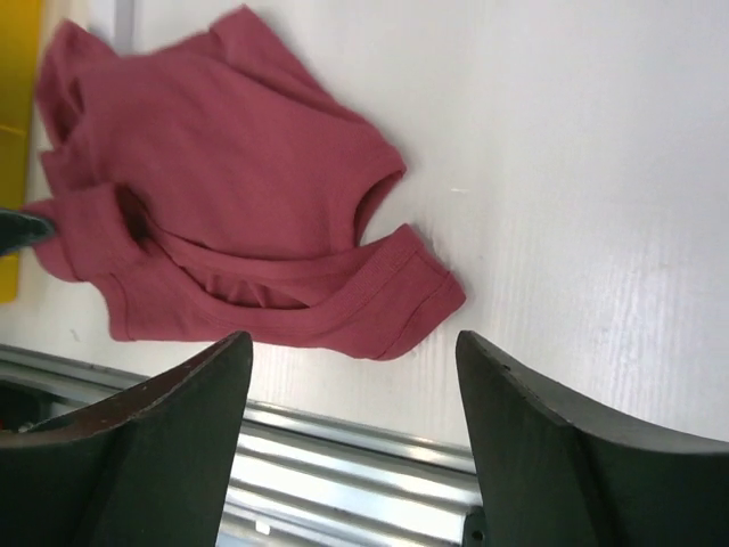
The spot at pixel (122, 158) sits 35.3 cm from the camera.
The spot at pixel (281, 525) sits 35.7 cm from the camera.
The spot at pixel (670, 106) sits 25.7 cm from the camera.
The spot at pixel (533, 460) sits 8.5 cm from the camera.
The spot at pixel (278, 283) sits 32.6 cm from the camera.
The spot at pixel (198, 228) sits 34.4 cm from the camera.
